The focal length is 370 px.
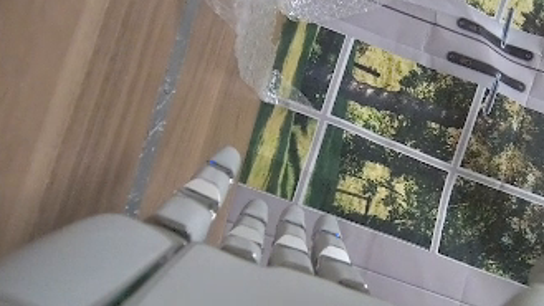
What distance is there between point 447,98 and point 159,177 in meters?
0.401

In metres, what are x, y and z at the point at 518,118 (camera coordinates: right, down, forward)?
(0.350, -0.048, 0.464)

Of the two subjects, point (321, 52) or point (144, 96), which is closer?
point (144, 96)

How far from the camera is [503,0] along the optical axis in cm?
49.2

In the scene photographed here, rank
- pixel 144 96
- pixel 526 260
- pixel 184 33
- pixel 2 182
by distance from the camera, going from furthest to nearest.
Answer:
1. pixel 526 260
2. pixel 184 33
3. pixel 144 96
4. pixel 2 182

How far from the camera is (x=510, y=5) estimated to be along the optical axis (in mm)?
489

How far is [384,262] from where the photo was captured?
466 mm

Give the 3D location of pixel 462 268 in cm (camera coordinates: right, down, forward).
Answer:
(26.6, 15.1, 46.3)

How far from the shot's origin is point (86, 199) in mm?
197

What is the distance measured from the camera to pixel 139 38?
0.208 meters

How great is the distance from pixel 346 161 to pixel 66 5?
0.384m

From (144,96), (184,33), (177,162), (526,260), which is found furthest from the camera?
(526,260)

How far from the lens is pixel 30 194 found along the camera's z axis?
16.3 centimetres

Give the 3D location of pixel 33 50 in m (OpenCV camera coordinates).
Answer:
(-0.077, -0.031, 0.149)

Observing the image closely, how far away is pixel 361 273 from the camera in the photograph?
0.467 m

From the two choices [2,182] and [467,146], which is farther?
[467,146]

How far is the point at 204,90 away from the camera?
30.9 cm

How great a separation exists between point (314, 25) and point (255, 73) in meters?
0.151

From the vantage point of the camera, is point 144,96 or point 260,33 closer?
point 144,96

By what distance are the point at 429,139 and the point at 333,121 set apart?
14.0cm

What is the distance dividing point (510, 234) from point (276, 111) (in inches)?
14.32

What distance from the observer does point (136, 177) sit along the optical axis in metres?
0.239

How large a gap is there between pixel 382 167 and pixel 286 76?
6.92 inches
